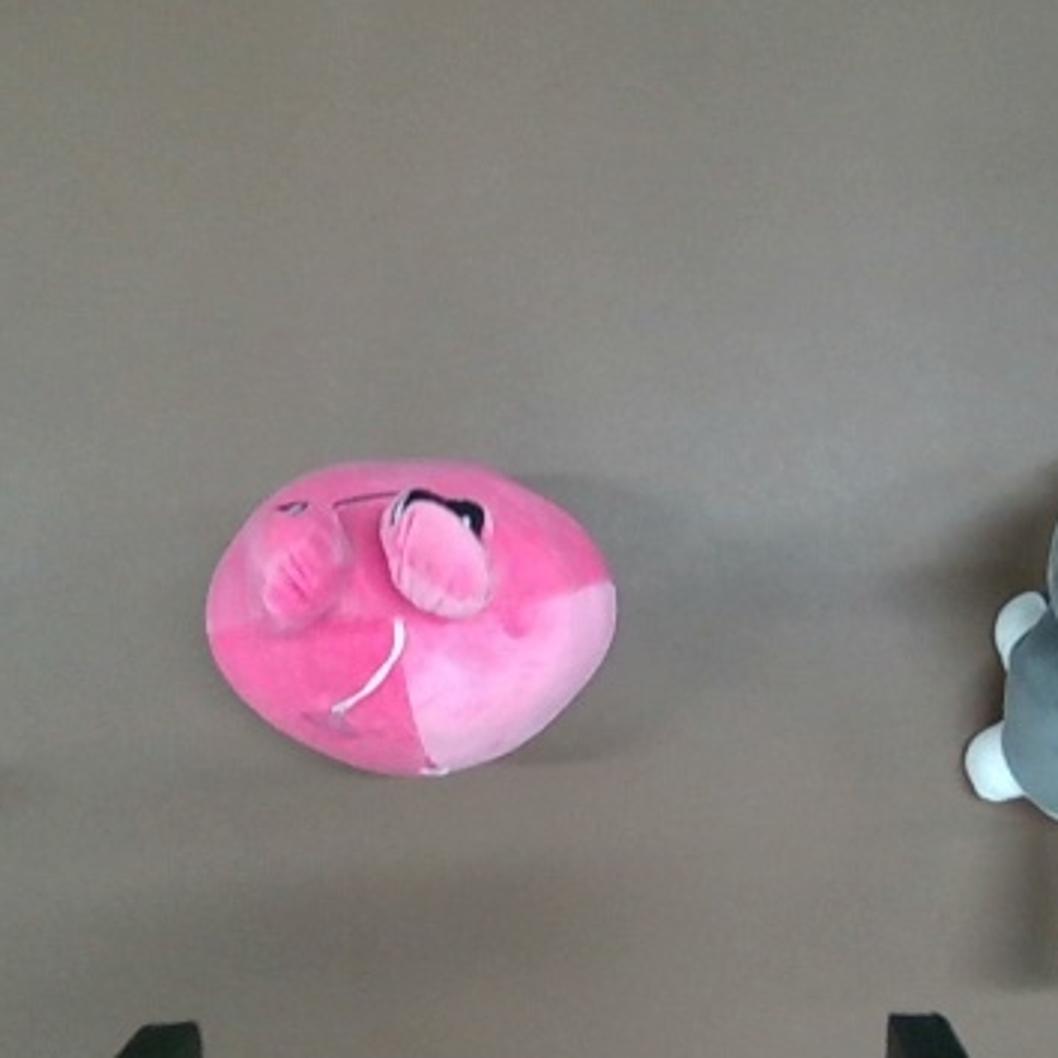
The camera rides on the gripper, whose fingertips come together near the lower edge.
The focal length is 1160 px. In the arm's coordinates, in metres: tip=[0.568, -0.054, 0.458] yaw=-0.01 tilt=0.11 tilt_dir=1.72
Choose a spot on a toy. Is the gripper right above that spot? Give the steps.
Toy: at (407, 614)
Spot straight below the gripper: (610, 718)
Gap right in the image: about -0.079 m
Gap up in the image: about 0.058 m
Image right, in the arm's axes = (cos(yaw), sin(yaw)) = (cos(-0.01), sin(-0.01)) = (1.000, -0.010)
Image up, in the arm's axes = (-sin(yaw), cos(yaw)) = (0.010, 1.000)
Move = gap right * image right + gap up * image up = -0.079 * (1.000, -0.010) + 0.058 * (0.010, 1.000) = (-0.078, 0.059) m
Target = tip + move = (0.568, -0.054) + (-0.078, 0.059) = (0.490, 0.005) m
Length of the move = sqrt((-0.078)^2 + 0.059^2) = 0.098 m
Lined up (within 0.02 m)? 0.098 >= 0.02, so no
